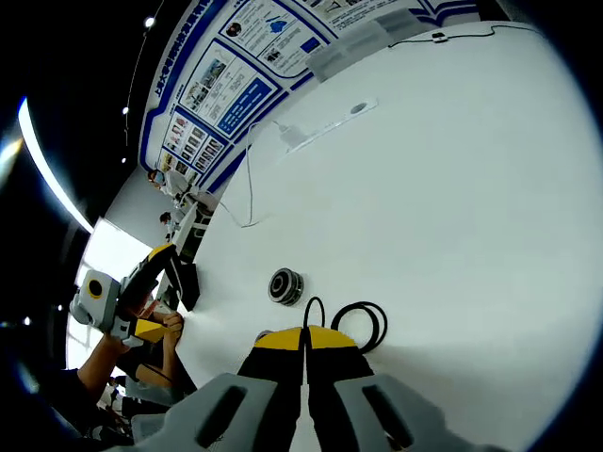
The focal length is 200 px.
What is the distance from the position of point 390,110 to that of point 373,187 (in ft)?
0.577

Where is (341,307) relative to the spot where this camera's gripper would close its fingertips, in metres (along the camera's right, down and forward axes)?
(0.029, 0.006, 0.045)

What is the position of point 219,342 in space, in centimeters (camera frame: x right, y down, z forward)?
(-14.9, 18.9, 28.5)

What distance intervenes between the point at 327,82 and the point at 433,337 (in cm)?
95.7

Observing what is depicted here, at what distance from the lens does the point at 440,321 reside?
4.11 inches

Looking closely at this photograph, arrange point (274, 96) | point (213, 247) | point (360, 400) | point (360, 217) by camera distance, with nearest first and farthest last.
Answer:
point (360, 400) < point (360, 217) < point (213, 247) < point (274, 96)

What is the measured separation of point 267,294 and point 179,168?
3.768 m

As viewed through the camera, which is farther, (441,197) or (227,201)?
(227,201)

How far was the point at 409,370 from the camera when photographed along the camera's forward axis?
0.329 ft

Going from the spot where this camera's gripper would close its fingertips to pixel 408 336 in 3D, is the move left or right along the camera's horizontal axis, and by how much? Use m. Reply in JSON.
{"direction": "right", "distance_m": 0.070}

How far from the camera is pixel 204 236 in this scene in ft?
2.338

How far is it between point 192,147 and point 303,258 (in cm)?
323.1

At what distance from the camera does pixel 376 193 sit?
0.209 metres

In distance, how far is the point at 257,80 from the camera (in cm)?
162.9

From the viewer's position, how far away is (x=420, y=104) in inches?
8.68

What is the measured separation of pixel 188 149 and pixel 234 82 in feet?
4.851

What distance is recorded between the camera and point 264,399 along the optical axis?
0.144 ft

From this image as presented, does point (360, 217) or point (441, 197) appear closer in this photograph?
point (441, 197)

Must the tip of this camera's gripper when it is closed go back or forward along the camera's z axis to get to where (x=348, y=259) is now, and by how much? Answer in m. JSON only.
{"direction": "forward", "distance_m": 0.068}

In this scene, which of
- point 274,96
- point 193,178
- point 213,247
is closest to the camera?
point 213,247

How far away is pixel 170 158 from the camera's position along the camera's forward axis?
2.801 m

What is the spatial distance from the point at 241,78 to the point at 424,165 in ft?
7.561

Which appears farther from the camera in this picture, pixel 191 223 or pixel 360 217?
pixel 191 223

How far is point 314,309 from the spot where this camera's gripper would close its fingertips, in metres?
0.067

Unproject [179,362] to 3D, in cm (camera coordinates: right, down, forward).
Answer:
(-40.9, 41.8, 45.0)

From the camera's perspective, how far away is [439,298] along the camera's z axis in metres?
0.113

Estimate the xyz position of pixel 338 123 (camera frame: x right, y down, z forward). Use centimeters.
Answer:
(7.0, -23.1, 37.2)
